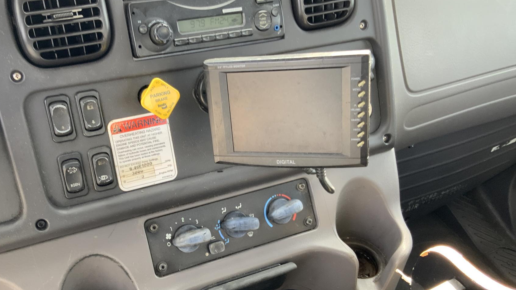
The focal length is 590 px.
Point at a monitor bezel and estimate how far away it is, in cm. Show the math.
Pixel: (280, 64)
Opposite edges: (208, 110), (369, 96)
Size in the image = √((369 - 208)² + (110 - 96)²) = 162 px
True size ≈ 16.8 cm
Distance = focal length × true size / size in the image = 590 × 16.8 / 162 = 61.2 cm
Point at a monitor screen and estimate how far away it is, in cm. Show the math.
Pixel: (283, 95)
Opposite edges: (229, 110), (347, 111)
Size in the image = √((347 - 229)² + (111 - 110)²) = 118 px
True size ≈ 12.3 cm
Distance = focal length × true size / size in the image = 590 × 12.3 / 118 = 61.5 cm
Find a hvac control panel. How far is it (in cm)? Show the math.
Pixel: (228, 226)
Opposite edges: (150, 250), (311, 201)
Size in the image = √((311 - 150)² + (250 - 201)²) = 168 px
True size ≈ 20.1 cm
Distance = focal length × true size / size in the image = 590 × 20.1 / 168 = 70.6 cm
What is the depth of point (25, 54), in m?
0.596
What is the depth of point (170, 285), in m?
0.675
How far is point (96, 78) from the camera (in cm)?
61.9
